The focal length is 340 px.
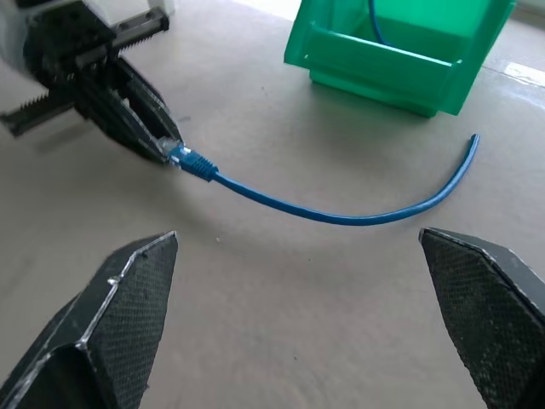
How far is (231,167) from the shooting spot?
0.20 meters

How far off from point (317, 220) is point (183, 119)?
0.12m

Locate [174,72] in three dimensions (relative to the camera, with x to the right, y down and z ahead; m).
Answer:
(-0.076, -0.108, 0.271)

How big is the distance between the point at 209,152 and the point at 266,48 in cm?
14.1

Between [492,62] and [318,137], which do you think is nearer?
[318,137]

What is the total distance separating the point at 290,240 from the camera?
0.17 metres

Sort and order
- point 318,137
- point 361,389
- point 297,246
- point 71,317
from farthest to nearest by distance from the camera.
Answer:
point 318,137
point 297,246
point 361,389
point 71,317

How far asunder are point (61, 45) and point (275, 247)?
160mm

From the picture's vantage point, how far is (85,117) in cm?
21.5

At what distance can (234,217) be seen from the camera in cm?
18.2

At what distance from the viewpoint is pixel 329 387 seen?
0.13 m

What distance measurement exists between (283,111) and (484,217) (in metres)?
0.14

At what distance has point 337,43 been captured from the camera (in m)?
0.23

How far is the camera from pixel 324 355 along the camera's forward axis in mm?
139

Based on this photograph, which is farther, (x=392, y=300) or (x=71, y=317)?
(x=392, y=300)

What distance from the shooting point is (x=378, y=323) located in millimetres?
148

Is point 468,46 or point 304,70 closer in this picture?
point 468,46

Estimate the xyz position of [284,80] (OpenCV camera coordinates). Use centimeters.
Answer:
(1.3, -9.9, 26.7)

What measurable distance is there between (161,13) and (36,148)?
11.8 cm

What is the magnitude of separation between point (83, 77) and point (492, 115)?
27.3cm

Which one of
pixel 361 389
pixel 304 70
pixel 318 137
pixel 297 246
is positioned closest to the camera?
pixel 361 389

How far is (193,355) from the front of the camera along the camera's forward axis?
13.8 centimetres

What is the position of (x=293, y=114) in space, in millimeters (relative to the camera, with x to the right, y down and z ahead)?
(18, -65, 240)
